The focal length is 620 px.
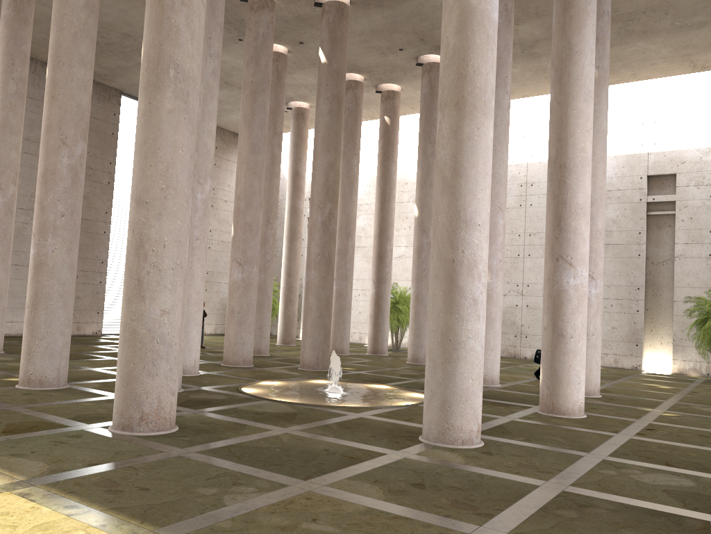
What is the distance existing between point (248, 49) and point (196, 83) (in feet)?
31.1

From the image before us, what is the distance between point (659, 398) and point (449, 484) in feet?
34.4

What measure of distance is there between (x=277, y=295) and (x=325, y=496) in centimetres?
2588

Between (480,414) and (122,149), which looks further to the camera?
(122,149)

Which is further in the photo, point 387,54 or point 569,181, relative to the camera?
point 387,54

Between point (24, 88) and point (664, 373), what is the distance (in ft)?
75.6

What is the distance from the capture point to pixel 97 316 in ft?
84.3

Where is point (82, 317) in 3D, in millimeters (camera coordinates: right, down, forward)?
(-11131, 2056, 25148)

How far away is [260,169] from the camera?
1704cm

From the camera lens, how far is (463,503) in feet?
18.8

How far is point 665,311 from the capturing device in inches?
898

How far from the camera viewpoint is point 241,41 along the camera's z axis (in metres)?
20.8

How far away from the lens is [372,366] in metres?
18.7

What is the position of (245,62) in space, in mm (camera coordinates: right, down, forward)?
(-3078, -5719, 17222)

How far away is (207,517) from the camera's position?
196 inches

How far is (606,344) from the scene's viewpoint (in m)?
23.6

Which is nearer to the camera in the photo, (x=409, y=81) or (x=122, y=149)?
(x=409, y=81)

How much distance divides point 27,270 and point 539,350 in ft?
61.2

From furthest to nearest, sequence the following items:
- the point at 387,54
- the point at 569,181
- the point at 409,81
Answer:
the point at 409,81 → the point at 387,54 → the point at 569,181

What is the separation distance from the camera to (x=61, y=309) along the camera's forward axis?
11188 millimetres

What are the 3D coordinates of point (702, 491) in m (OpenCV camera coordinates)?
(3.72, 2.41, 6.60)

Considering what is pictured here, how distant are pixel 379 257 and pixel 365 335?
23.4 ft

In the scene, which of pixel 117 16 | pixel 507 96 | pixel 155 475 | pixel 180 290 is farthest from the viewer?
pixel 117 16
